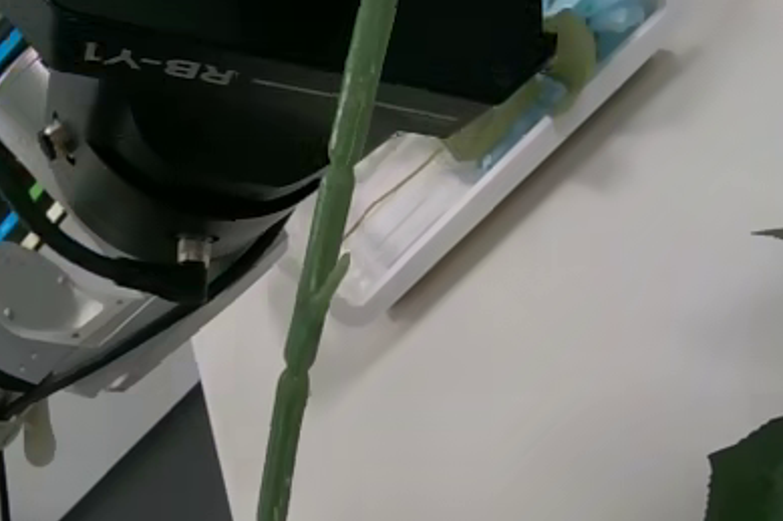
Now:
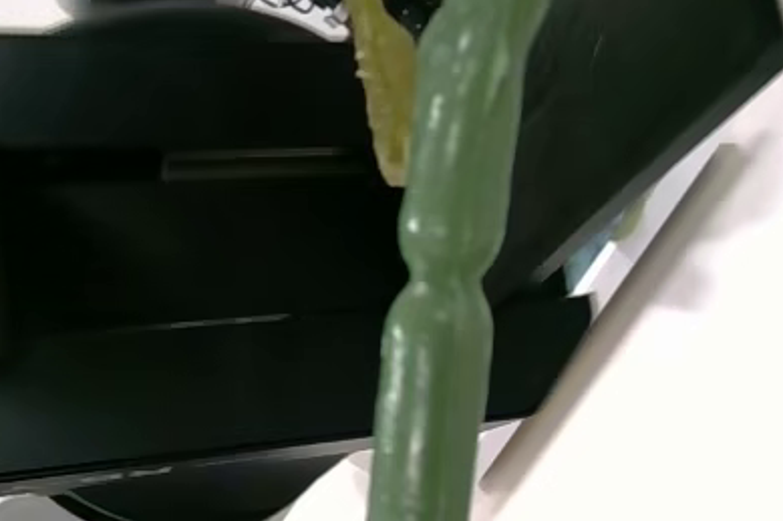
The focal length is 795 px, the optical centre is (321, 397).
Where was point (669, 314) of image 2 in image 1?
[584, 191]
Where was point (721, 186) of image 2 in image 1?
[652, 86]
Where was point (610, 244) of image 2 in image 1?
[547, 118]
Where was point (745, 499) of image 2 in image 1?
[607, 345]
